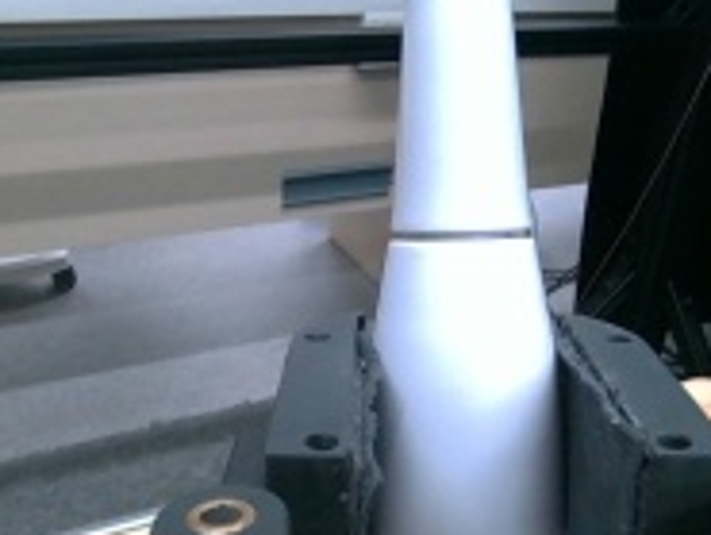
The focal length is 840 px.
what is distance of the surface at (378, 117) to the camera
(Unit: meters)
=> About 1.452 m.
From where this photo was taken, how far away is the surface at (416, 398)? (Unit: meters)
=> About 0.090 m.
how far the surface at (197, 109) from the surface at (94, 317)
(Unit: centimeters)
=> About 57.5 cm.
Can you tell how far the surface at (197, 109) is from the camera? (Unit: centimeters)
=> About 130.2 cm.
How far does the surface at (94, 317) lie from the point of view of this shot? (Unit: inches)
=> About 65.8 in.
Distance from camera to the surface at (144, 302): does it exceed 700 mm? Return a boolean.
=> True
